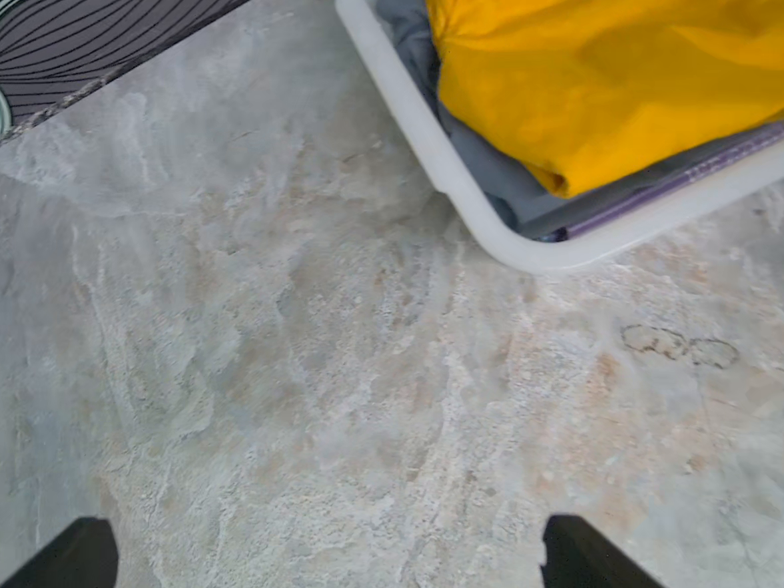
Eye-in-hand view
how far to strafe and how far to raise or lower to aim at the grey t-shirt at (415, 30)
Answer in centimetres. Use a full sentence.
To aim the arm at the grey t-shirt at (415, 30), jog it 5.9 cm to the right and 9.2 cm up.
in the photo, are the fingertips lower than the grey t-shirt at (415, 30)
Yes.
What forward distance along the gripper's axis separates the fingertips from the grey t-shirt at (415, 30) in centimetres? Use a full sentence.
The grey t-shirt at (415, 30) lies ahead of the gripper tips, along the gripper axis, by 27.8 cm.
